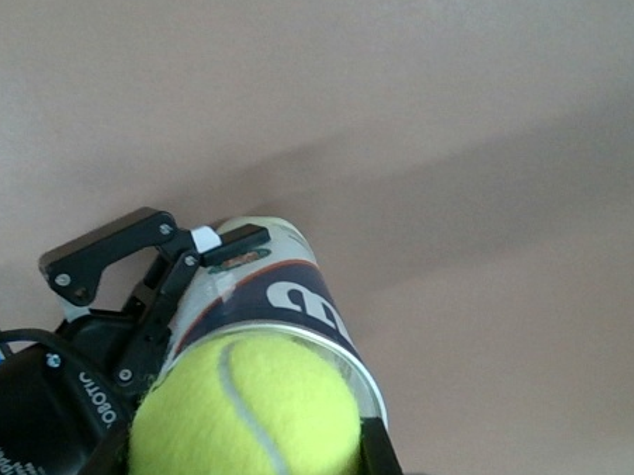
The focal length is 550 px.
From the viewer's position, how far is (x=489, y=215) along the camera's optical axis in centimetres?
37.9

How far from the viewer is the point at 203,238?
25.4 centimetres

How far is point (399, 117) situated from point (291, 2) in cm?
9.9

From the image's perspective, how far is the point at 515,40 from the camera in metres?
0.346

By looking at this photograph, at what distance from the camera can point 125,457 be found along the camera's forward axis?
14.2 cm

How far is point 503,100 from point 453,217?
0.082 metres

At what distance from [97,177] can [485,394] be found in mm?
325

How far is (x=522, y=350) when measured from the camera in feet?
1.349

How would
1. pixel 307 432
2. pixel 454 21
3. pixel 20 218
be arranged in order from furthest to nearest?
pixel 20 218 > pixel 454 21 > pixel 307 432

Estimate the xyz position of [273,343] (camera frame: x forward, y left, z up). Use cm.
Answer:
(14.4, 1.2, -2.8)

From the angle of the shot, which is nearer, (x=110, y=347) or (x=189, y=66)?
(x=110, y=347)

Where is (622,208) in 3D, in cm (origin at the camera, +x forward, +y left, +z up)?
(38.2, -20.7, 1.9)

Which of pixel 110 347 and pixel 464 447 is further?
pixel 464 447

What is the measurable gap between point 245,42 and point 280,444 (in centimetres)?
27.6

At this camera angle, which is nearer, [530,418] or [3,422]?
[3,422]

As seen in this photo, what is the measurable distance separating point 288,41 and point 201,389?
0.862 feet

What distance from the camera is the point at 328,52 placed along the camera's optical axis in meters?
0.343

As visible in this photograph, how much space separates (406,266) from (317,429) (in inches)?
10.54

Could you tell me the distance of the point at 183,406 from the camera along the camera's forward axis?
5.14 inches

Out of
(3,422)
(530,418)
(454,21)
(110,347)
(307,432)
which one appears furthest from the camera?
(530,418)

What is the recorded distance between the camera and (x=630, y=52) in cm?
35.1

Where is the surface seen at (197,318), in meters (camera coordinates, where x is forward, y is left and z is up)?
(0.184, 0.041, -0.028)

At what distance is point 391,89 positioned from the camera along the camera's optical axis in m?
0.351
